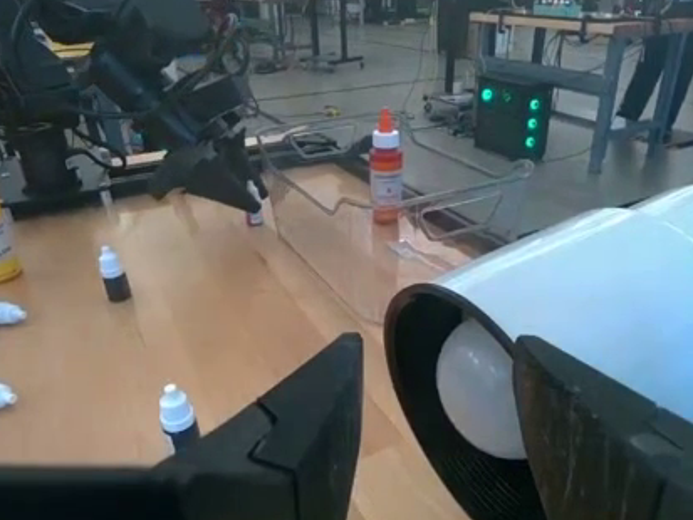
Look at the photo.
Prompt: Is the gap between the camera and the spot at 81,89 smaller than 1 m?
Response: yes

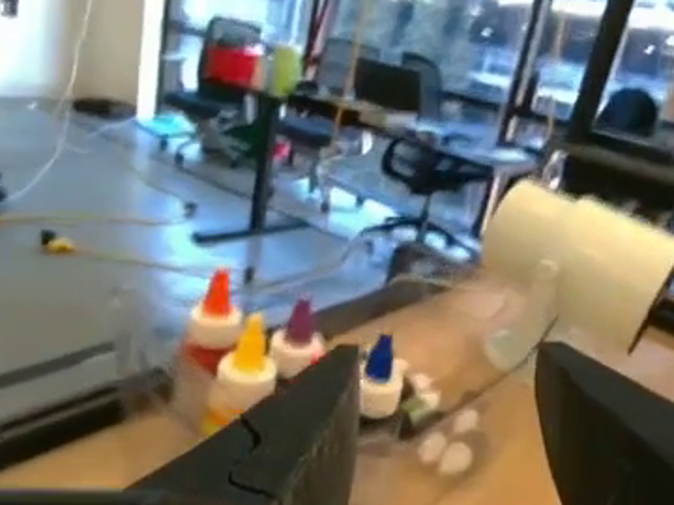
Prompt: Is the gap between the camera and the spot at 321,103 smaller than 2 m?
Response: no

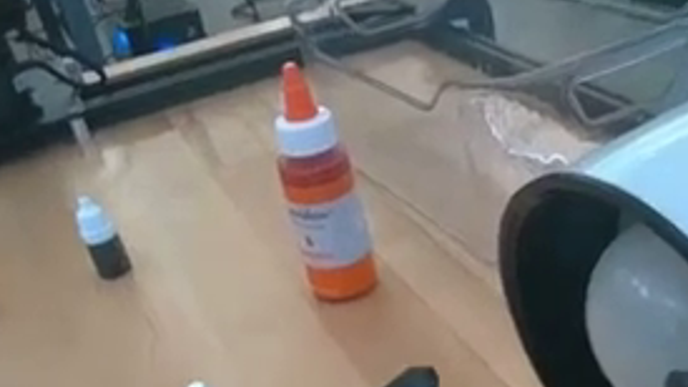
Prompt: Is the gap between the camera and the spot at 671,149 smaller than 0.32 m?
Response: yes

